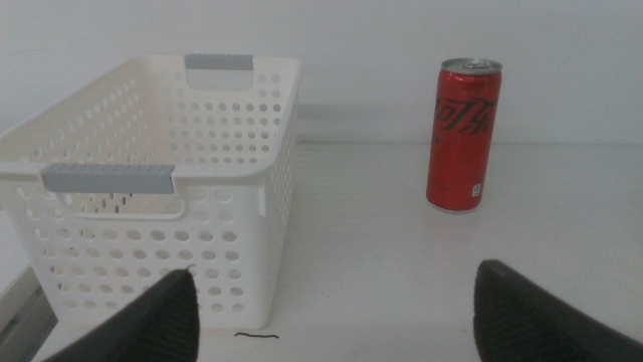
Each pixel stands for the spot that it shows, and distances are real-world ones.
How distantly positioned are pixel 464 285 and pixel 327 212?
0.159 metres

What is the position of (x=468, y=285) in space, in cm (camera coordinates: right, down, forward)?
(11.7, 8.4, 37.6)

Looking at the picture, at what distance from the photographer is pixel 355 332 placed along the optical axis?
0.335 metres

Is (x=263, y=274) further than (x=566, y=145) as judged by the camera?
No

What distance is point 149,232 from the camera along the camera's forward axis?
0.282 meters

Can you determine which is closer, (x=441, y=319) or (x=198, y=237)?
(x=198, y=237)

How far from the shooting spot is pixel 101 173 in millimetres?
247

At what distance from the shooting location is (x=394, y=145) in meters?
0.613

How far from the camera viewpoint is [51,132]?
33.4 centimetres

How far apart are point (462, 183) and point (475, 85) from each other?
0.324 feet

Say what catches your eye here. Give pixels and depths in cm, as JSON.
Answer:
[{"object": "upright red can", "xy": [462, 135], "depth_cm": 41.4}]

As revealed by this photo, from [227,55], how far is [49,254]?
25.2cm

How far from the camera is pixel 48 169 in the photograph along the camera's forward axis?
25.1cm

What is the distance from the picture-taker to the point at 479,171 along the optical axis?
0.440 m

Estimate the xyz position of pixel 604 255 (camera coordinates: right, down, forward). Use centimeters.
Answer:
(24.8, 6.4, 40.7)

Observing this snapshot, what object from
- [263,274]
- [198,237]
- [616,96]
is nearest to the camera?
[198,237]

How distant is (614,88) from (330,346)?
518 millimetres

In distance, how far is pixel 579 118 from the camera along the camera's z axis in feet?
2.023
